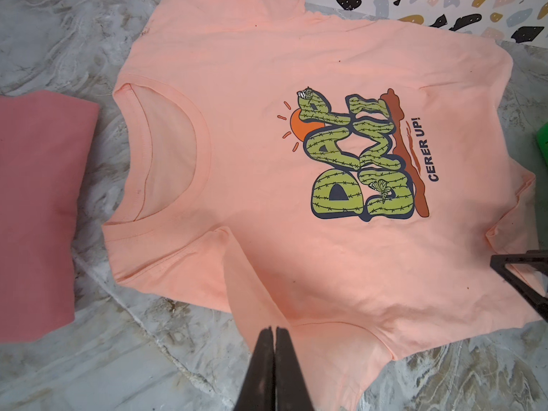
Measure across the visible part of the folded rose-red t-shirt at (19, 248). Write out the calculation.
Physical size ≈ 21.8 cm
Edge pixels: (19, 96), (19, 341)
Size in the image = 341 − 96 = 245 px
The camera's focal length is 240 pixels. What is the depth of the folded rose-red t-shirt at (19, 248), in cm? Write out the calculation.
Depth = focal length × physical size / size in the image = 240 × 21.8 / 245 = 21.4 cm
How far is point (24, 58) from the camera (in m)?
0.30
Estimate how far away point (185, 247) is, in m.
0.27
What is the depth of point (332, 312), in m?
0.28
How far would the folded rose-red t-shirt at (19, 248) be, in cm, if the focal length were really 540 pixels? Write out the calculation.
Depth = focal length × physical size / size in the image = 540 × 21.8 / 245 = 48.0 cm
